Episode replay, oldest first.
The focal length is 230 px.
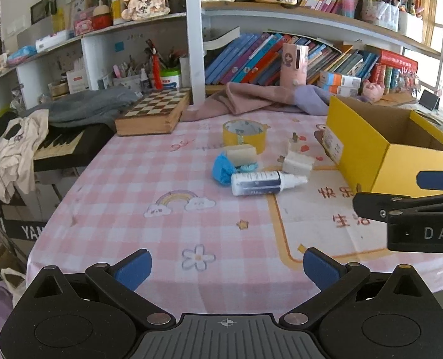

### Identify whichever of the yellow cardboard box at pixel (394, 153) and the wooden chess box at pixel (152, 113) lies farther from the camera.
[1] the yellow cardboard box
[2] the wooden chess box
[2]

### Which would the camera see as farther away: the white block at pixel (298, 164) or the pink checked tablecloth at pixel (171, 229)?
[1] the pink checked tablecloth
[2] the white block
[2]

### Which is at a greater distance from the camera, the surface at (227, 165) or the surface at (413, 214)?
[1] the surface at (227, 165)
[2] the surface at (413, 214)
[1]

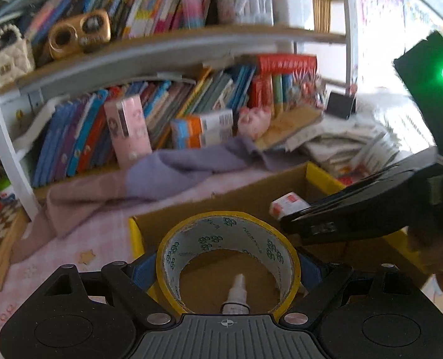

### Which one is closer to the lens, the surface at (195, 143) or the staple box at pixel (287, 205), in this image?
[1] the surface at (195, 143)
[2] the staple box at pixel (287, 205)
[2]

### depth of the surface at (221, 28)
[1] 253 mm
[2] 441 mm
[2]

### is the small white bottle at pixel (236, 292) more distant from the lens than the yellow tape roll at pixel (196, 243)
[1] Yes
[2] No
[1]

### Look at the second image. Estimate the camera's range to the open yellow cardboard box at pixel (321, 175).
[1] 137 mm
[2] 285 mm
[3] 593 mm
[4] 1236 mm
[2]

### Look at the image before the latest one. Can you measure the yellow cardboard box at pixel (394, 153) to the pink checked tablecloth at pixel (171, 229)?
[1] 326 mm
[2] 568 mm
[1]

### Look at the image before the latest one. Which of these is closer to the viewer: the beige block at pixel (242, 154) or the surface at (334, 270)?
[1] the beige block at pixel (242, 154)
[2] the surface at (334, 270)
[2]

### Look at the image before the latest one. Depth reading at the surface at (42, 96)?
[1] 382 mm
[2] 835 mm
[2]

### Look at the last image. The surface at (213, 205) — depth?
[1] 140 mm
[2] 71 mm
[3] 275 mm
[3]

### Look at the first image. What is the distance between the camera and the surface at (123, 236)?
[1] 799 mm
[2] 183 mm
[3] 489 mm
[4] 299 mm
[4]

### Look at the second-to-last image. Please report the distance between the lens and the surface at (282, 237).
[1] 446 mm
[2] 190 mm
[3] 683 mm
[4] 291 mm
[4]

